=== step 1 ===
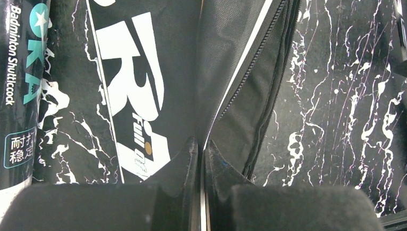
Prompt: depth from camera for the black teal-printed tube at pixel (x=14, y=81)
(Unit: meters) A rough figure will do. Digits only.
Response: 0.19

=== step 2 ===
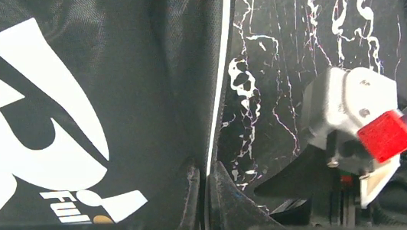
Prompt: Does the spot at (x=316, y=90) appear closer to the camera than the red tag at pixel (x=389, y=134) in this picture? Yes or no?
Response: No

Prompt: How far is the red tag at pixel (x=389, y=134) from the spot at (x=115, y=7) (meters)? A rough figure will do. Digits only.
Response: 0.17

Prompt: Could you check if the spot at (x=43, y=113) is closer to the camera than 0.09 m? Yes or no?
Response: No

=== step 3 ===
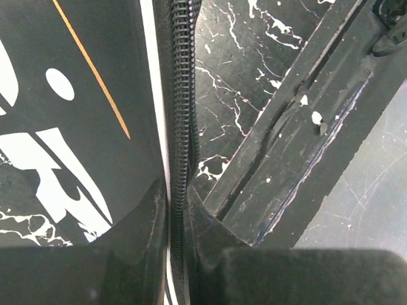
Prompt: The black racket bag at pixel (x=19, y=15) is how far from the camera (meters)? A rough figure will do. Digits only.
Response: 0.22

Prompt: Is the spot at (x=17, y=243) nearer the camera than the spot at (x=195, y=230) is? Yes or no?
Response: No

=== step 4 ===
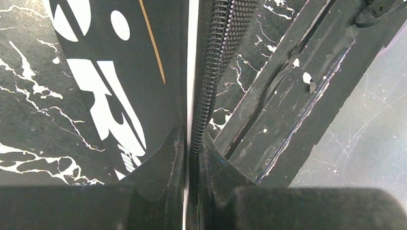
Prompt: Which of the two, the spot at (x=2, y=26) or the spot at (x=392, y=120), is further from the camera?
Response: spot at (x=392, y=120)

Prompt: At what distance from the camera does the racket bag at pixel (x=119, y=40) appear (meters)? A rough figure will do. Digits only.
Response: 0.27

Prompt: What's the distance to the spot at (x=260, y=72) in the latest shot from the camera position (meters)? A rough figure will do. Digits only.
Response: 0.35

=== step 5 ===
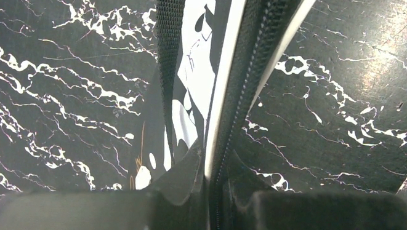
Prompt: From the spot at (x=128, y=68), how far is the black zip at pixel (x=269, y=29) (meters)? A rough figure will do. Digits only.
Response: 0.36

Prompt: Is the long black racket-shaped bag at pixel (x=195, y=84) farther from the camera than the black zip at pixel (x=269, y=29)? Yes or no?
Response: Yes

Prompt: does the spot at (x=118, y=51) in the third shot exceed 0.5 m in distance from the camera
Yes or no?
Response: No

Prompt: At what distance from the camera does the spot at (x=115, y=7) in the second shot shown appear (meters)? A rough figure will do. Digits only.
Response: 0.21

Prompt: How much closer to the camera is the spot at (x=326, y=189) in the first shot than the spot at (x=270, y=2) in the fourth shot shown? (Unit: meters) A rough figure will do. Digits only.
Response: 0.29

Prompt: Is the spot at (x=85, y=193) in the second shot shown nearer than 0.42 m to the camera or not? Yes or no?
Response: Yes

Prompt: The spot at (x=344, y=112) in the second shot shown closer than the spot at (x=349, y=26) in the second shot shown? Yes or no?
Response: Yes

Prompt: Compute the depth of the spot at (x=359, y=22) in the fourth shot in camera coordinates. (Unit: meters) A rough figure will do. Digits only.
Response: 0.39

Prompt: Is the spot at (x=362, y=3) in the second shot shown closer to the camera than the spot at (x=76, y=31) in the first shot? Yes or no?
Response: No

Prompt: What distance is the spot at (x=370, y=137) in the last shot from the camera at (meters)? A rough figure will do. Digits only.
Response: 0.31

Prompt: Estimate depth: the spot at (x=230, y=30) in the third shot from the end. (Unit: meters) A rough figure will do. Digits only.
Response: 0.30

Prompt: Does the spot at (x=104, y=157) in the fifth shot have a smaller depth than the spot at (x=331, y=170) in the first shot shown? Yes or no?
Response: No

